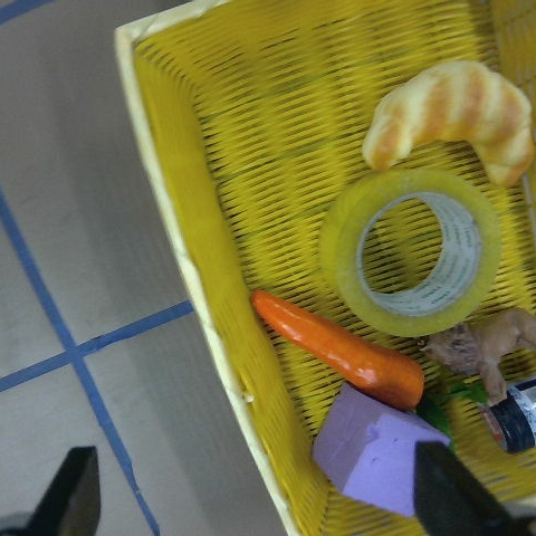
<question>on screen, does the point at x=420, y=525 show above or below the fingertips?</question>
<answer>below</answer>
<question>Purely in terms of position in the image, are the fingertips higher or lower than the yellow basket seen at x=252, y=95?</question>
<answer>lower</answer>
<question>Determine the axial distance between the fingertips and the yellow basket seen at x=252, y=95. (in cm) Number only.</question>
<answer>21.7</answer>
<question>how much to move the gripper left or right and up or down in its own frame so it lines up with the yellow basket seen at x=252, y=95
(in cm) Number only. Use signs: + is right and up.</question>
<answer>1.3, 15.7</answer>
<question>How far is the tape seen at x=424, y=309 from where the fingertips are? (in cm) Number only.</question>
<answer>23.0</answer>
